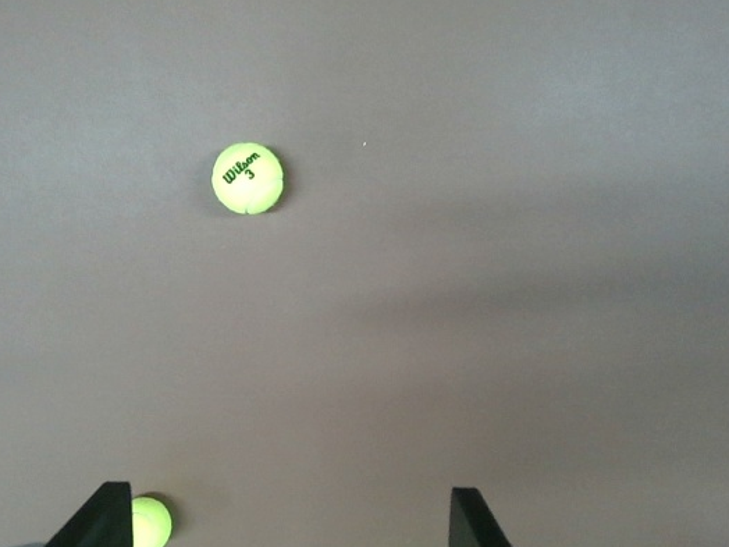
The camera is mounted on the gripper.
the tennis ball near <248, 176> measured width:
67 mm
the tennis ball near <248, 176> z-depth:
502 mm
